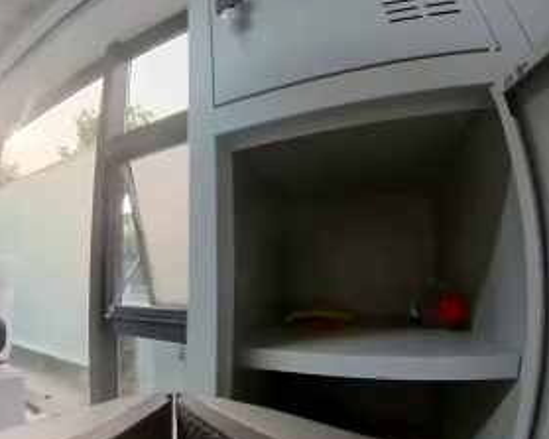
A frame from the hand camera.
The shelf @ (384, 355) — depth?
I'd estimate 267 millimeters.
Looking at this photo, what's the depth of the surface at (170, 89)?
Around 1390 millimeters.
How far is the surface at (170, 89) to the shelf @ (384, 355)?
Looks like 1504 millimeters.
I need to know: is the surface at (83, 67) over 800 millimeters from the camera? (Y/N)
Y.
Could you figure out which of the surface at (103, 99) and the surface at (254, 140) is farther away?
Probably the surface at (103, 99).
What's the depth of the surface at (335, 142) in this frame?
Estimated at 324 millimeters.
Find the depth of the surface at (61, 308).
1328 millimeters, roughly.
I want to know how far the surface at (333, 67) is from the camera.
Around 268 millimeters.
